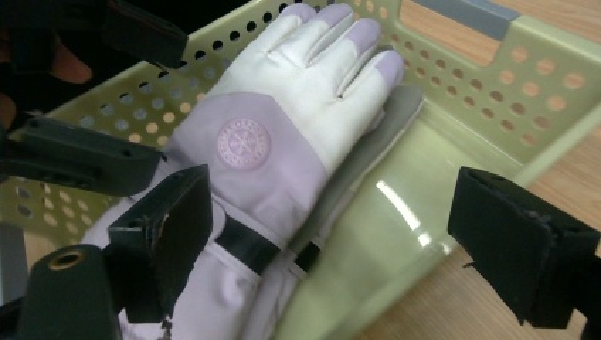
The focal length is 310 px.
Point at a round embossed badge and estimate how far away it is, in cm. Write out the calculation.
Location: (243, 138)
Opposite edges: (217, 144), (270, 144)
Span in the image = 270 - 217 = 53 px
True span ≈ 2.9 cm
Depth = focal length · true span / span in the image = 310 · 2.9 / 53 = 17.0 cm
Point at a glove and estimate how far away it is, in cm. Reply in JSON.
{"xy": [277, 123], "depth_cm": 17.8}
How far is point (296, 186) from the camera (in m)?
0.166
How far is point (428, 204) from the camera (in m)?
0.203
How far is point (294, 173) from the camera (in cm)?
16.9
